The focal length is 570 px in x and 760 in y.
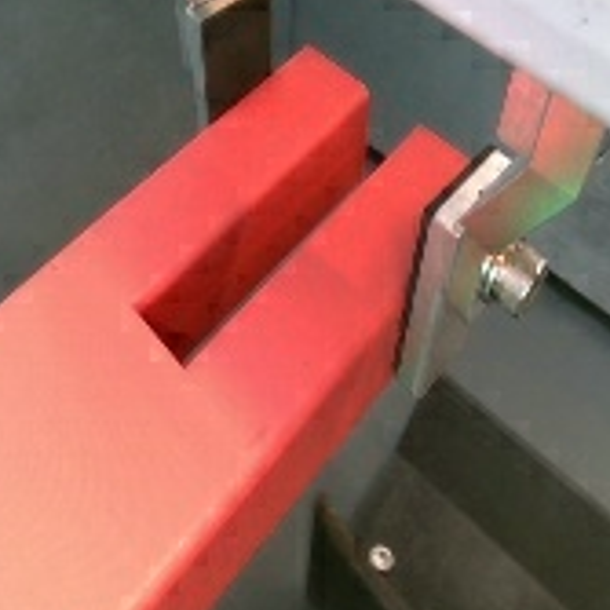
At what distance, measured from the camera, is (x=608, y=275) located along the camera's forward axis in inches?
14.29

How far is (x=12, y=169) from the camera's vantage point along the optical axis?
0.339 meters

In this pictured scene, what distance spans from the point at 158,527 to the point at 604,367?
1.088 ft

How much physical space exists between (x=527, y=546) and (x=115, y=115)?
0.313 metres

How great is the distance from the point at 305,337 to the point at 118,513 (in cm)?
4.4

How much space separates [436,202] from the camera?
0.364ft

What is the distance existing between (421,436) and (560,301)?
141 millimetres

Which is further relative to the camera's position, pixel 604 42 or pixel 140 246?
pixel 140 246

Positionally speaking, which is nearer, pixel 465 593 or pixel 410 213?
pixel 410 213

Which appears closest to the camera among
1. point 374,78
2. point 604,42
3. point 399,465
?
point 604,42

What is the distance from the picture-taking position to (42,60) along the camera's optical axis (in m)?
0.352

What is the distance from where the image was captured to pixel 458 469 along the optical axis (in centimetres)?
29.4

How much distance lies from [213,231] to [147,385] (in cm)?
3.3

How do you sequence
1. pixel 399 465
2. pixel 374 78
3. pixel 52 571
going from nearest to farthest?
pixel 52 571
pixel 399 465
pixel 374 78

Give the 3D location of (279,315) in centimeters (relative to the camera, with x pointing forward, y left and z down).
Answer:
(11.9, 0.5, 0.2)

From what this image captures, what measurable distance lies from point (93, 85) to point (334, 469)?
0.779ft

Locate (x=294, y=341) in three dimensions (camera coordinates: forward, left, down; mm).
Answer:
(116, 2, 6)

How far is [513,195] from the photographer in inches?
4.21

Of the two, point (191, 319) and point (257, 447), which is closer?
point (257, 447)

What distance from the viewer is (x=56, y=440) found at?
0.338 ft

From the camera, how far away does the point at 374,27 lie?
17.22 inches

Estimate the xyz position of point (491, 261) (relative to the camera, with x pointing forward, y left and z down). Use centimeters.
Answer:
(11.4, -3.6, -0.6)

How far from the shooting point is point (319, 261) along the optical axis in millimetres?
126
